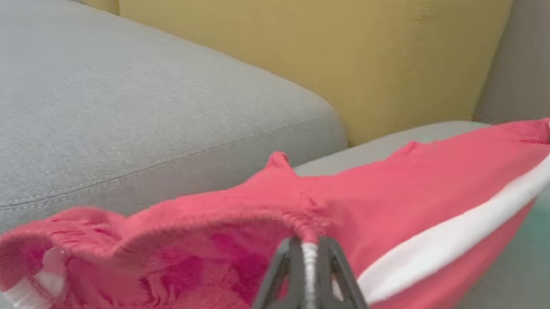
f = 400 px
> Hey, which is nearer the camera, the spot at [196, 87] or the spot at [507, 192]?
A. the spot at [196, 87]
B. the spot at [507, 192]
B
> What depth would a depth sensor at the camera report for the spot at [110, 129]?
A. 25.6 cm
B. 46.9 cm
B
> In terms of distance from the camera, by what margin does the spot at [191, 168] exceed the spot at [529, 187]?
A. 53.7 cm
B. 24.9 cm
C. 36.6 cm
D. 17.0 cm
B
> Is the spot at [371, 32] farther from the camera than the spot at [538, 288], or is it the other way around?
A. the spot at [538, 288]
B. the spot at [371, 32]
B
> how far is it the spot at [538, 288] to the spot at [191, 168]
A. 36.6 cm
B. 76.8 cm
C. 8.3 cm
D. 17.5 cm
A
